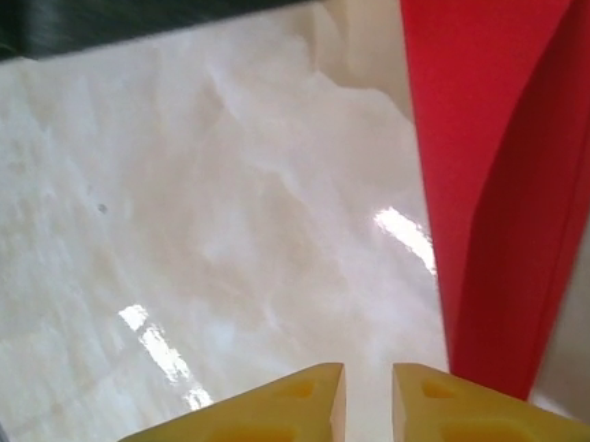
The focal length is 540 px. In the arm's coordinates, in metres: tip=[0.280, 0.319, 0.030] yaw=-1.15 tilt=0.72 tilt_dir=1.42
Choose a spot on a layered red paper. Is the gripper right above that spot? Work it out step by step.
Layered red paper: at (526, 29)
Going straight down, the gripper lands at: (428, 351)
Offset right in the picture ~ 0.021 m
Offset up in the picture ~ 0.061 m
Picture right, in the arm's axes = (cos(yaw), sin(yaw)) = (cos(-1.15), sin(-1.15)) = (0.408, -0.913)
Picture up, in the arm's axes = (-sin(yaw), cos(yaw)) = (0.913, 0.408)
Move = offset right * picture right + offset up * picture up = 0.021 * (0.408, -0.913) + 0.061 * (0.913, 0.408) = (0.064, 0.006) m
Target = tip + move = (0.280, 0.319) + (0.064, 0.006) = (0.344, 0.325) m
Length of the move = sqrt(0.064**2 + 0.006**2) = 0.064 m
Lined up (within 0.02 m)? 0.064 >= 0.02, so no
